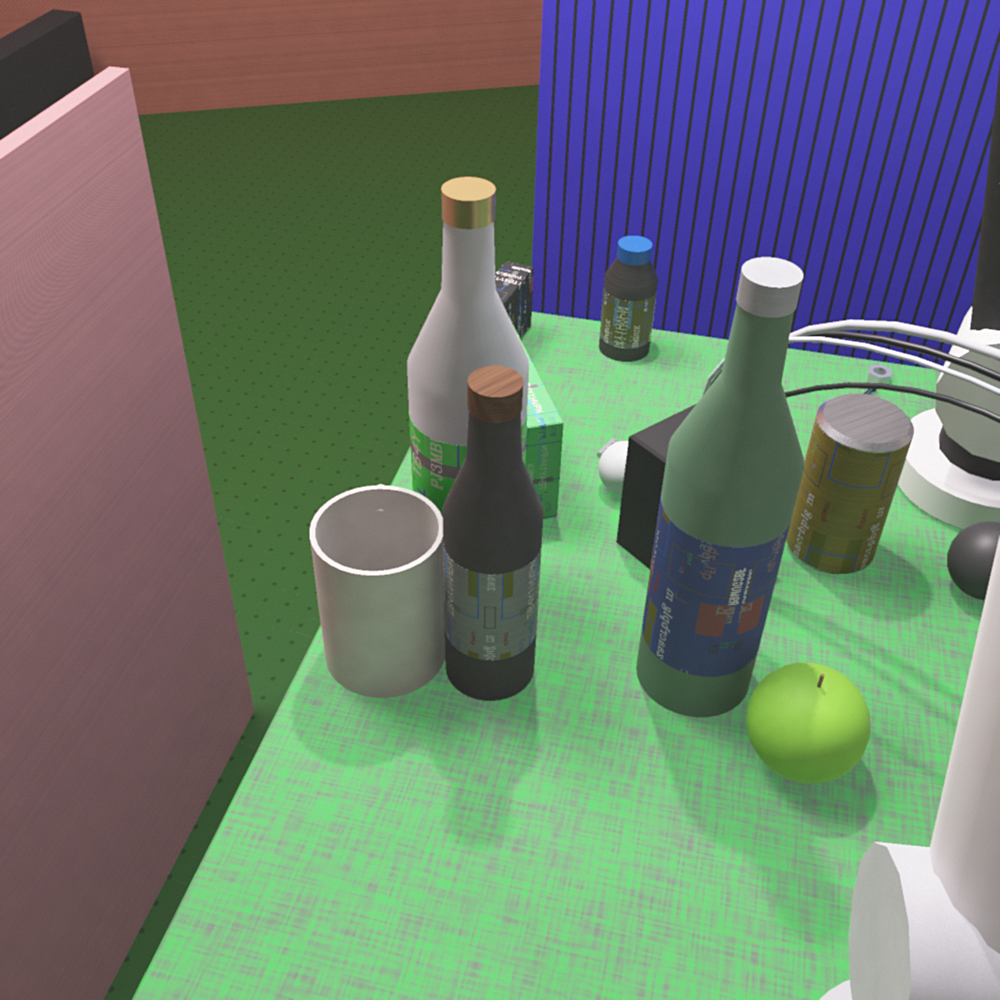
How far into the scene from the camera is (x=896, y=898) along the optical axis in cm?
42.3

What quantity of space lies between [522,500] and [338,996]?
280 mm

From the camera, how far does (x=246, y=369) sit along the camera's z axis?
2353 millimetres

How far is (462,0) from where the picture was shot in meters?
3.416

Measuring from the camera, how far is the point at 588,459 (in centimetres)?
92.1

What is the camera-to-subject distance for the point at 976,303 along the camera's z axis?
2.626 ft

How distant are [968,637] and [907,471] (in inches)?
6.20

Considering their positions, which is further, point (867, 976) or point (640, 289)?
point (640, 289)

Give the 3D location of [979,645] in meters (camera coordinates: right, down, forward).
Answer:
(0.173, 0.052, 0.401)

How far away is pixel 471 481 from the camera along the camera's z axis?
0.627 m

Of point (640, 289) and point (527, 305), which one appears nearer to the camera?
point (640, 289)

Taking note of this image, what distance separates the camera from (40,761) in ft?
3.618

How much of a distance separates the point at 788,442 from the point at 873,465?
0.590 ft

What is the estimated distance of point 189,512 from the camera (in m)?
1.336

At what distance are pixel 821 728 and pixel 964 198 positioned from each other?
817 millimetres

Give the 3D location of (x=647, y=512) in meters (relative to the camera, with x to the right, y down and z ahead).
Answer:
(0.105, 0.009, 0.793)

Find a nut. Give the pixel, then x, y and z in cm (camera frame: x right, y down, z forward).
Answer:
[878,374], at (34.3, -11.4, 100.6)

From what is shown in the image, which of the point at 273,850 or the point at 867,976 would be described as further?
the point at 273,850
